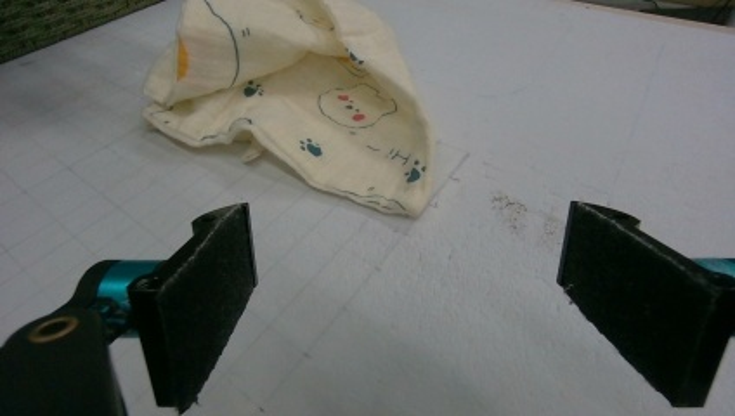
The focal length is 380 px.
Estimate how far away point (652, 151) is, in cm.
21.5
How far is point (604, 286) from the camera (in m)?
0.083
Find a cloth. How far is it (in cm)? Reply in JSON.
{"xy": [279, 75], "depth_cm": 25.6}
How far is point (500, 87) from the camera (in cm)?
26.8
